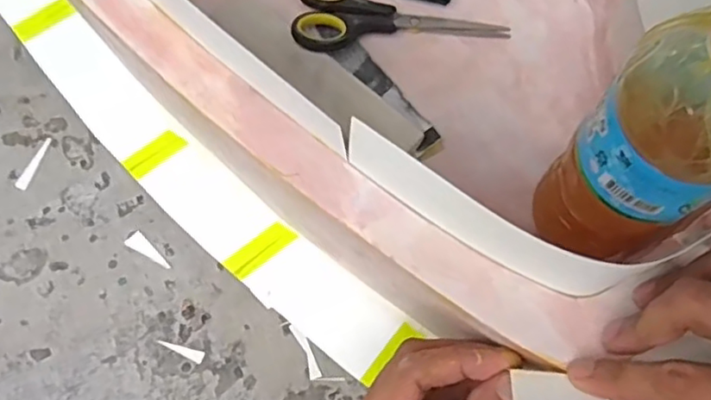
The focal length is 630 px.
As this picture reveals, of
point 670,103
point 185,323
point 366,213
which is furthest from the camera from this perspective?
point 185,323

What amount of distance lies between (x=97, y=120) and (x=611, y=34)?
0.35m

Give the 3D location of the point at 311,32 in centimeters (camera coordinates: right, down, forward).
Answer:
(-2.7, -10.7, 39.7)

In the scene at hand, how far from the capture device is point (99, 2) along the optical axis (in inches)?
12.62

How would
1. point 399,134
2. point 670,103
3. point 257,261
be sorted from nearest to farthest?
point 670,103 < point 399,134 < point 257,261

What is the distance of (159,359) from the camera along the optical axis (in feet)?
2.08

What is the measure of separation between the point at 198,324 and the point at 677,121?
1.779 ft

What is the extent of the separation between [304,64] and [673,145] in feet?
0.78

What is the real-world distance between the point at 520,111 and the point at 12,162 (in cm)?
57.0

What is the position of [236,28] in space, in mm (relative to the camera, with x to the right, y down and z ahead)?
(-73, -107, 393)

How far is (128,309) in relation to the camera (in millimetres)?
651

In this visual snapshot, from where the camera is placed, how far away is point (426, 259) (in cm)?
28.0

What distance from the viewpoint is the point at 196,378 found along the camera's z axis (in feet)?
2.06

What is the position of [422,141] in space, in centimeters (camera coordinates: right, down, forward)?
(4.1, -3.6, 37.4)

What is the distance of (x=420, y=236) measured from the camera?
0.933ft

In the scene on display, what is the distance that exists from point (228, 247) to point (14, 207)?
39.1 centimetres

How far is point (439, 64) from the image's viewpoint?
1.293 feet

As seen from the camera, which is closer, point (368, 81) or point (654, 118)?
point (654, 118)

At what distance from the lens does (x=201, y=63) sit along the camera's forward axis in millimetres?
309

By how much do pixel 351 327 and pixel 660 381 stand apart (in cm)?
20.7

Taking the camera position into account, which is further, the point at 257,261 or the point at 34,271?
the point at 34,271

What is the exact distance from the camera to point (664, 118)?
19.5 cm

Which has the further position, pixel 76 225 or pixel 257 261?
pixel 76 225
